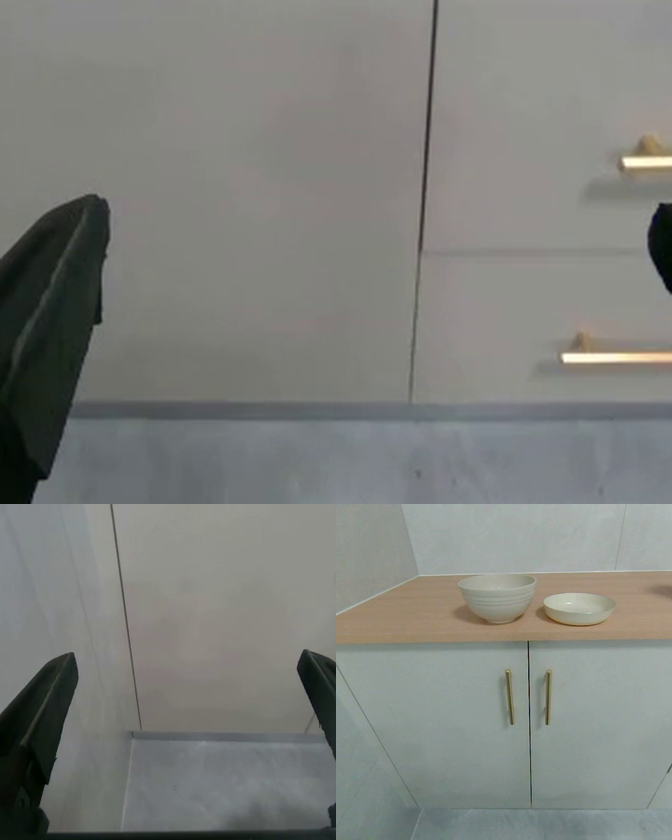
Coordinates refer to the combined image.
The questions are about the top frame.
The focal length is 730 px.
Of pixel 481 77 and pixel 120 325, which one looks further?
pixel 120 325

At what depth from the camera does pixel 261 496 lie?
70.6 cm

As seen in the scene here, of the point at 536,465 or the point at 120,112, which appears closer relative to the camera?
the point at 120,112

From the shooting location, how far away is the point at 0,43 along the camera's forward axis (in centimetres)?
41.8

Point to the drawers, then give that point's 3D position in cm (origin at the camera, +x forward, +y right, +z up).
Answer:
[666, 65], at (41.6, 19.0, 10.7)

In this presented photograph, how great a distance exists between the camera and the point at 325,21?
1.318 feet

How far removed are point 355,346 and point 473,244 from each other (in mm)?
146

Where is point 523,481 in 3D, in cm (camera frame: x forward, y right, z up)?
(70.2, 17.9, -22.0)

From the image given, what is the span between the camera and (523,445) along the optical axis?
72.3 cm

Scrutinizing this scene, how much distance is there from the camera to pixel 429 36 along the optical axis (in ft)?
1.33

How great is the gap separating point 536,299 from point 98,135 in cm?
33.8

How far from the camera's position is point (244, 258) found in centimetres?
53.6

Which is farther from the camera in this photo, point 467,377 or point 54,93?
point 467,377

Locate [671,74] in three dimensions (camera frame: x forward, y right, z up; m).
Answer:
(0.419, 0.194, 0.103)

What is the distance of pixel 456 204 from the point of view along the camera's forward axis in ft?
1.61

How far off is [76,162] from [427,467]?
0.44 meters

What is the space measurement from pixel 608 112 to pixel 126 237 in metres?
0.34

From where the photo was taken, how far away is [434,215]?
501 millimetres
